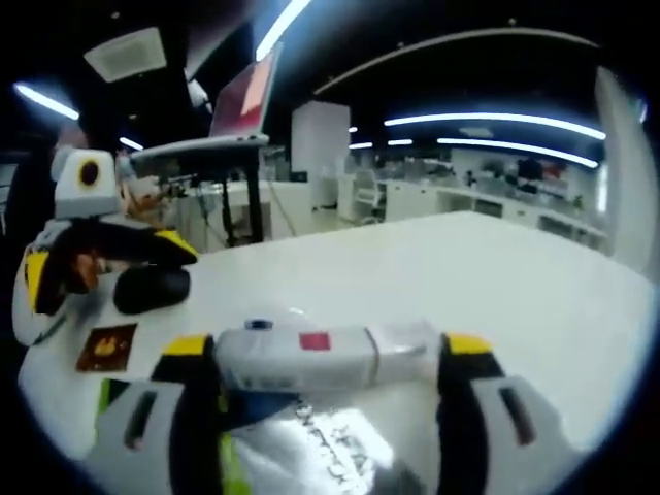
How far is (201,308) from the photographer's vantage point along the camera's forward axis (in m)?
0.17

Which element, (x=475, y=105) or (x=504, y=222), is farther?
(x=475, y=105)

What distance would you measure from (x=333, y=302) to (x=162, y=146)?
0.34 meters

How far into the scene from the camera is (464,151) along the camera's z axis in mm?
3741

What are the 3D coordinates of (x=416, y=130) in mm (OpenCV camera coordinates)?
(1996, -2605, 4137)

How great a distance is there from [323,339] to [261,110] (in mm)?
422

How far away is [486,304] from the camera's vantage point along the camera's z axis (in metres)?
0.17

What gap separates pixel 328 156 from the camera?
4.20 meters

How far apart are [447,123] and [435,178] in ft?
4.52

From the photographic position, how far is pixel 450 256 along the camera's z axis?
296 millimetres

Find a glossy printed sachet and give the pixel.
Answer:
[340, 454]

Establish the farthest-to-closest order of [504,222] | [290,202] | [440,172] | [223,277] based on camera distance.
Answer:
1. [440,172]
2. [290,202]
3. [504,222]
4. [223,277]

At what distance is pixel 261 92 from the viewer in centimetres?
35.8

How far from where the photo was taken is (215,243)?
1.54 m

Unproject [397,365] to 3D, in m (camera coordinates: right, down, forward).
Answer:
(0.038, 0.066, 0.100)

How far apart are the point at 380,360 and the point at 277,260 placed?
218 mm

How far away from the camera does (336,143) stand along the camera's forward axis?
13.717 feet

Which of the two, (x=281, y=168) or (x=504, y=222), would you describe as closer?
(x=504, y=222)
